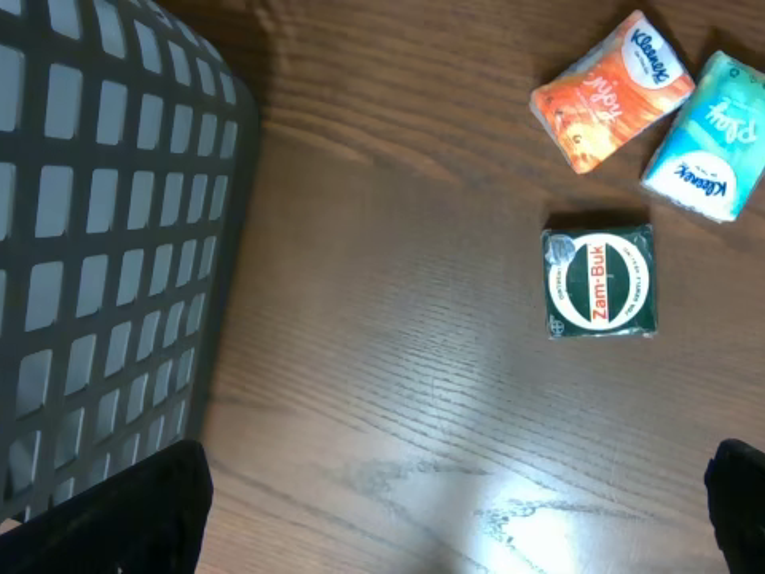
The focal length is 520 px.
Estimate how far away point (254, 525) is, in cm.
38.8
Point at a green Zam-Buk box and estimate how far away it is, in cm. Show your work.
Position in the image: (600, 262)
Opposite edges: (546, 285), (654, 280)
Size in the image = sqrt((654 - 546)**2 + (285 - 280)**2) = 108 px
True size ~ 6.0 cm
Distance from the camera = focal length * true size / size in the image = 520 * 6.0 / 108 = 28.9 cm
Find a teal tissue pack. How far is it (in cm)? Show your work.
Position in the image: (741, 110)
Opposite edges: (685, 206), (761, 74)
Size in the image = sqrt((761 - 685)**2 + (206 - 74)**2) = 152 px
True size ~ 7.4 cm
Distance from the camera = focal length * true size / size in the image = 520 * 7.4 / 152 = 25.3 cm
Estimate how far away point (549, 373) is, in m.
0.333
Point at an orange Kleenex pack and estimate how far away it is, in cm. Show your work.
Position in the image: (628, 82)
Opposite edges: (555, 138), (671, 47)
Size in the image = sqrt((671 - 555)**2 + (138 - 47)**2) = 147 px
True size ~ 7.3 cm
Distance from the camera = focal length * true size / size in the image = 520 * 7.3 / 147 = 25.8 cm
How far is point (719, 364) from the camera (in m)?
0.314
